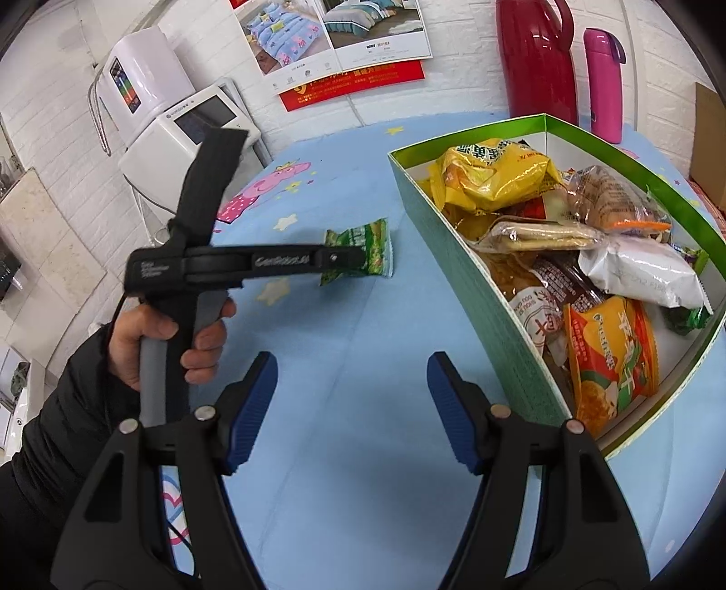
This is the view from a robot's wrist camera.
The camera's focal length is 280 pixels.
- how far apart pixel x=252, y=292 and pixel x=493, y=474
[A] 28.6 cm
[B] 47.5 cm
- A
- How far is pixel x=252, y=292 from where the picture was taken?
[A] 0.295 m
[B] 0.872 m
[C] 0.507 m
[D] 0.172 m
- A
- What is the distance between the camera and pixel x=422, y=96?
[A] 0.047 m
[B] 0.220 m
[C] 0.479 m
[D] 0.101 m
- C
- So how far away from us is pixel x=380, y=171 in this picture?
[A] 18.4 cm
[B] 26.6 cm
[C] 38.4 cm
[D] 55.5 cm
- C
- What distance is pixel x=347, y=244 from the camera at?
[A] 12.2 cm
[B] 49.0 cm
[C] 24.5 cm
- C
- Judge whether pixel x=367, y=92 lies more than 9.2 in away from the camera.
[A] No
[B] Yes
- B
